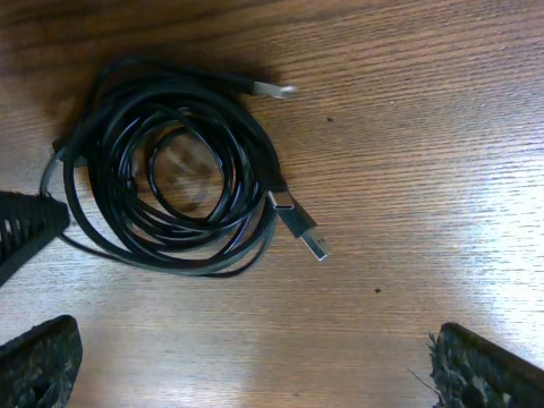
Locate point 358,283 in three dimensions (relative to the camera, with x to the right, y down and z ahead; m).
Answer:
(0.048, 0.044, 0.205)

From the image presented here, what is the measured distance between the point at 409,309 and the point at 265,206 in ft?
0.34

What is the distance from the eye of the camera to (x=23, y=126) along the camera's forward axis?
198mm

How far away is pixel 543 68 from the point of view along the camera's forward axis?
0.472ft

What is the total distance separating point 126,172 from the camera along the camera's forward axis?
0.605ft

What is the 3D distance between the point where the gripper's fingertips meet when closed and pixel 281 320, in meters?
0.14

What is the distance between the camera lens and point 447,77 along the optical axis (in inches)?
5.95

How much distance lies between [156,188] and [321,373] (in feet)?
0.52

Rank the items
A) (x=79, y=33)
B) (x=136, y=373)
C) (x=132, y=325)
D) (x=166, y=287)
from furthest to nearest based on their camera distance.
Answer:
(x=136, y=373) → (x=132, y=325) → (x=166, y=287) → (x=79, y=33)

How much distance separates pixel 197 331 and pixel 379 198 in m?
0.15

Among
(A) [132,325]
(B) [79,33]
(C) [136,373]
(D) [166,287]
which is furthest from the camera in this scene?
(C) [136,373]

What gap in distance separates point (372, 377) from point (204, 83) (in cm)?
20.4

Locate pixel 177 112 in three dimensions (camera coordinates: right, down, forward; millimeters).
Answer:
(-42, -40, 161)

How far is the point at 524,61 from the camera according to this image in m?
0.14

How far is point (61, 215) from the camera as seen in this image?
0.20 meters

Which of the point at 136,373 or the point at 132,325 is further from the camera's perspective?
the point at 136,373

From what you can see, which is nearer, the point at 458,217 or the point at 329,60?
the point at 329,60

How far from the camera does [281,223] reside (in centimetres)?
19.7

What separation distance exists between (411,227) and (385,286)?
0.128ft

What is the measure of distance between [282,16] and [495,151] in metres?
0.11

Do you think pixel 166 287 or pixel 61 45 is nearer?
pixel 61 45

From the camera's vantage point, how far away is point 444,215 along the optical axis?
0.18 meters

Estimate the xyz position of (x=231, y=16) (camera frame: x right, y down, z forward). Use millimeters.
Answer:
(-17, -79, 155)

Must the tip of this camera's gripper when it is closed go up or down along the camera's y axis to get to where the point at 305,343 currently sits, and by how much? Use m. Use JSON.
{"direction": "down", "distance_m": 0.054}

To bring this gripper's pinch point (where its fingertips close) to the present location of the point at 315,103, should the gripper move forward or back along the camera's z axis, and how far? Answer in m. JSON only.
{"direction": "forward", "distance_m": 0.070}

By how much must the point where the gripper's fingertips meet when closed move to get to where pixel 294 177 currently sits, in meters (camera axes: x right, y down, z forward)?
(0.014, -0.048, 0.088)

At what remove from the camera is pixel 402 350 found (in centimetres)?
22.2
